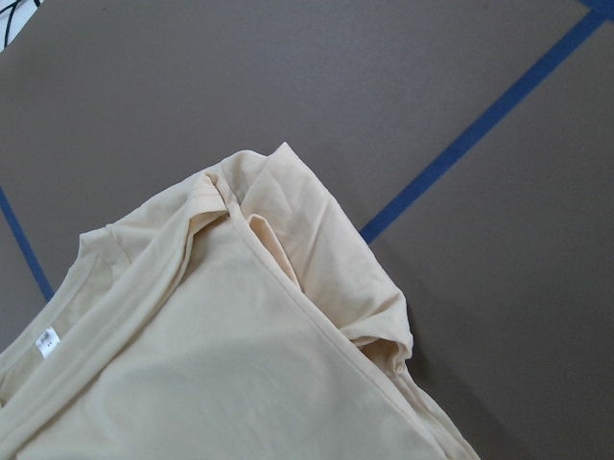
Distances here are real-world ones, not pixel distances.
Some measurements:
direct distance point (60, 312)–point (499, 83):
14 inches
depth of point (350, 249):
10 inches
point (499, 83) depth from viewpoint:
10 inches
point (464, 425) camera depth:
9 inches
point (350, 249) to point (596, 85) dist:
6 inches
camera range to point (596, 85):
9 inches
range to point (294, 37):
12 inches
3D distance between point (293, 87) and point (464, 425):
9 inches
